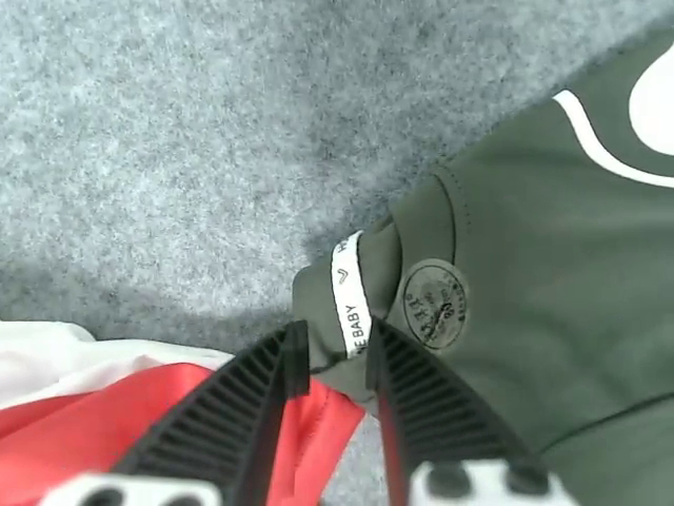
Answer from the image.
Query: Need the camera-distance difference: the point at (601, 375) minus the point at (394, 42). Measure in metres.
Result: 0.026
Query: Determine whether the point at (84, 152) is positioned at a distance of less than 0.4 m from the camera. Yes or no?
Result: Yes.
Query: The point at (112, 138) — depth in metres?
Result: 0.172
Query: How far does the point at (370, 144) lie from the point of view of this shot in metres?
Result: 0.171
